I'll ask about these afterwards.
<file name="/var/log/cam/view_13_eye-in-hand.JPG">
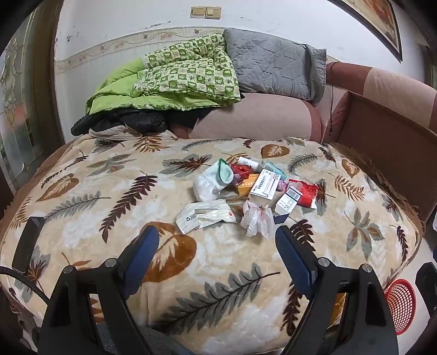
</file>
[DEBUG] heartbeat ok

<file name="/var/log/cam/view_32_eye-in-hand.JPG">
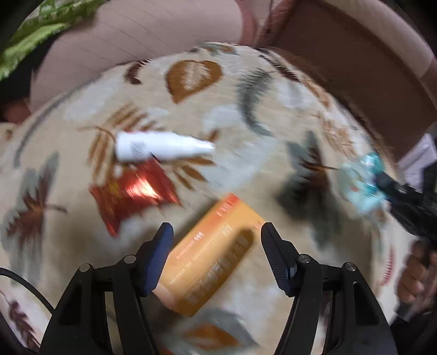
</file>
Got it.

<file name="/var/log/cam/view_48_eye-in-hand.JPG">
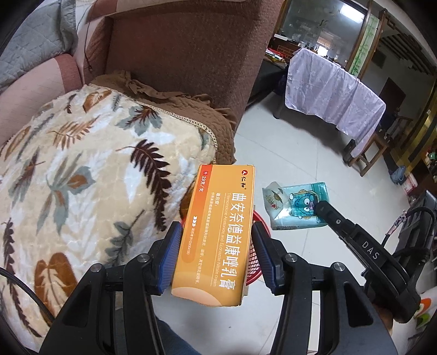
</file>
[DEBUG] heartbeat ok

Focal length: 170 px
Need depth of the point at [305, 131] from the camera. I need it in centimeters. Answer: 146.5
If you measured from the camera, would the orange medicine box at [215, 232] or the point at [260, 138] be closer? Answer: orange medicine box at [215, 232]
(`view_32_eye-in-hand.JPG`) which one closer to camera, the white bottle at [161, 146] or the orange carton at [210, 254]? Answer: orange carton
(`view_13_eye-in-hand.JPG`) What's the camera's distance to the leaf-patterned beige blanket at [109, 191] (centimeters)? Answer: 34.7
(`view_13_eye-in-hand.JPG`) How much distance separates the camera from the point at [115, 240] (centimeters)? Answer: 24.3
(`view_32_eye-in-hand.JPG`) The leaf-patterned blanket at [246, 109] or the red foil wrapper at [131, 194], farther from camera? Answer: leaf-patterned blanket
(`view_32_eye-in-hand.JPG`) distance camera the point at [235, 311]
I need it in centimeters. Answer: 11.6
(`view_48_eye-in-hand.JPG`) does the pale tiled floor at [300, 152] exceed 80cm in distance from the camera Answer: yes
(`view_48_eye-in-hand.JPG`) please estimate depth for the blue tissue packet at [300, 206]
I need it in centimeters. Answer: 18.2
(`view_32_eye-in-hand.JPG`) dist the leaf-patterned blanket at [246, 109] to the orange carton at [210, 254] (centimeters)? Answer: 21.0
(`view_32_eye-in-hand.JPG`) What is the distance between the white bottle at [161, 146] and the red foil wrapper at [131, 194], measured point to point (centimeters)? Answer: 5.1
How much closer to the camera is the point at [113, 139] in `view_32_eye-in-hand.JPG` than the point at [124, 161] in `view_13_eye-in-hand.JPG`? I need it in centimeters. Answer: 32.1
